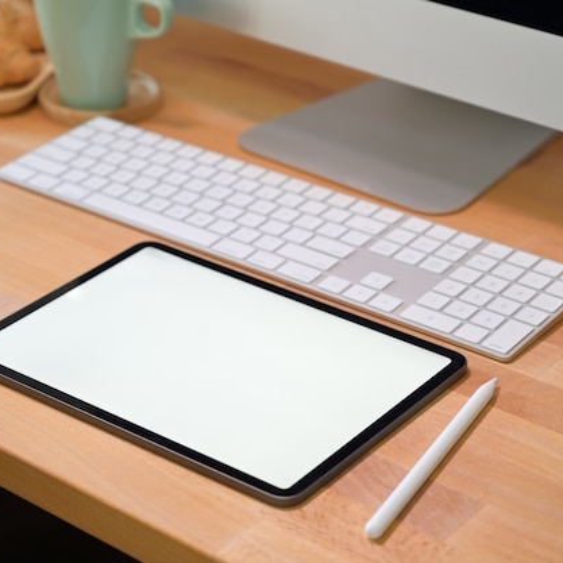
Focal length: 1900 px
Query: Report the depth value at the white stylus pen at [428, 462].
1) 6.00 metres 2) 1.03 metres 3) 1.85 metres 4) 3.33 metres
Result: 2) 1.03 metres
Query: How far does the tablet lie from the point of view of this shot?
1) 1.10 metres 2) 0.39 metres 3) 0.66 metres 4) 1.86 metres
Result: 1) 1.10 metres
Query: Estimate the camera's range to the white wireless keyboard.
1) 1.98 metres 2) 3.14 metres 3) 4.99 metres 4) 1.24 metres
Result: 4) 1.24 metres
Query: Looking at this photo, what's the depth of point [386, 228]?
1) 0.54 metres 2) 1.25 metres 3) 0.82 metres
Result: 2) 1.25 metres
